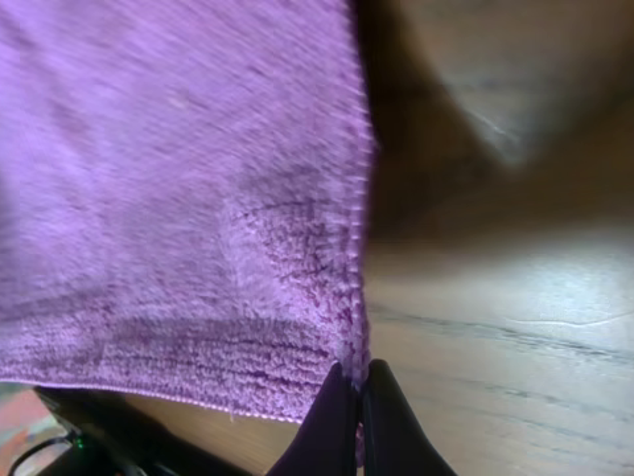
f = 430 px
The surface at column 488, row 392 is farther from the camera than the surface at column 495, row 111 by 3.8 centimetres.
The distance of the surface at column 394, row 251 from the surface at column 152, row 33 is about 9.2 centimetres.
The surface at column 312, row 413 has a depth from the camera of 7.0 centimetres.
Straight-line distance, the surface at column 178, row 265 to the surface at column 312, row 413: 11.0 centimetres.
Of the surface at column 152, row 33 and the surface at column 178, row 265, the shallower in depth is the surface at column 152, row 33.
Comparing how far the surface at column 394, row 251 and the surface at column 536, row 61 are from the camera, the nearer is the surface at column 536, row 61.
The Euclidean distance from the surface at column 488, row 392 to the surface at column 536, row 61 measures 9.1 centimetres.
